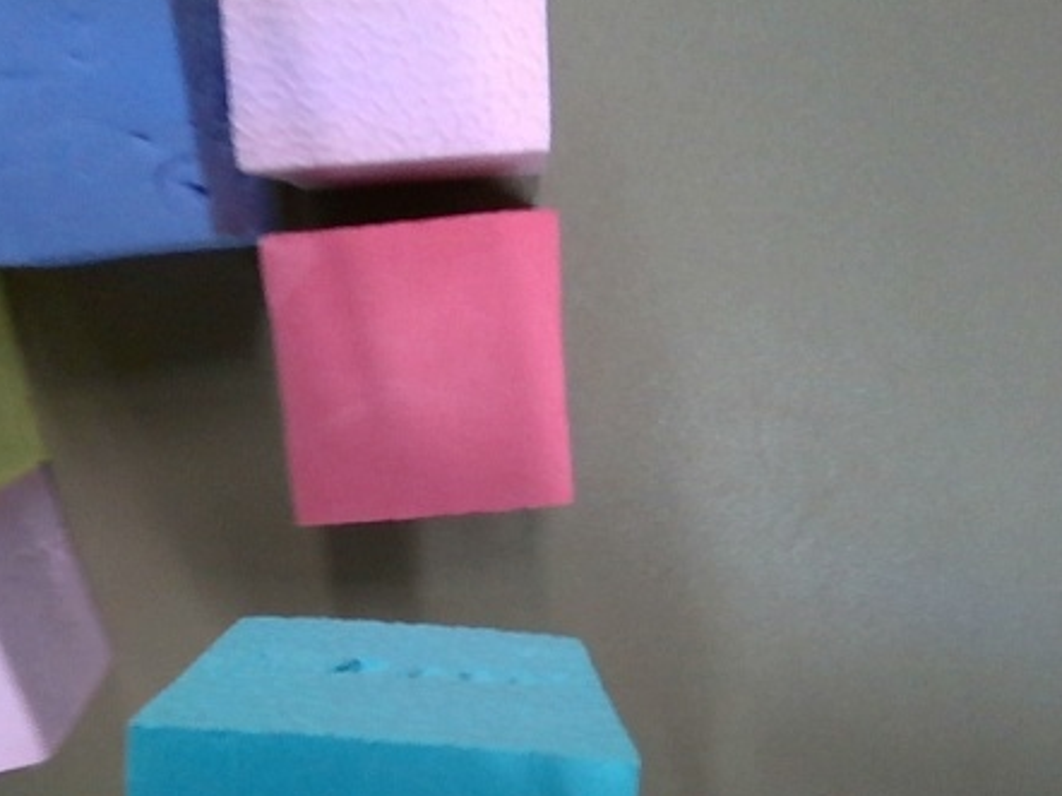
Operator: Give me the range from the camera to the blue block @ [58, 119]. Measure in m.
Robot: 0.173 m
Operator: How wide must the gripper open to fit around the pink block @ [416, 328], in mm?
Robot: 56 mm
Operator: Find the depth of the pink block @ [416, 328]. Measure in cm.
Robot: 18.4 cm
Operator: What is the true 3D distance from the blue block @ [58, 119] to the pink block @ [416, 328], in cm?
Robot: 7.7 cm
